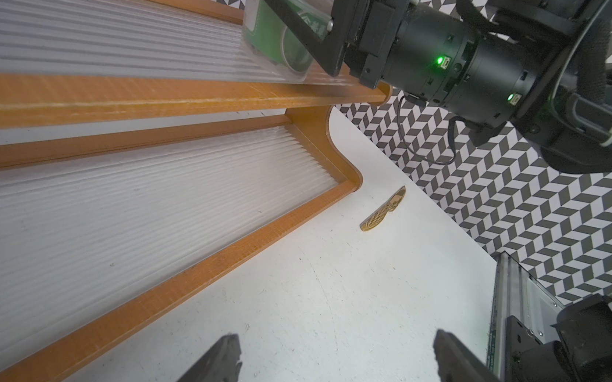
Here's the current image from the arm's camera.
Of the two, point (289, 258) and the container @ (262, 24), the one nearest the camera is the container @ (262, 24).
Of the two, point (255, 137) and the wooden rail @ (141, 92), the one nearest the camera is the wooden rail @ (141, 92).
Of the two, point (539, 56) and point (377, 224), the one nearest the camera is point (539, 56).
Of the two, point (495, 2) and point (101, 304), the one nearest the camera is point (495, 2).
A string stretched from the wooden rail @ (141, 92) to point (231, 152) would measure 23 centimeters.
The distance between the lens and point (231, 152) is 35 centimeters.
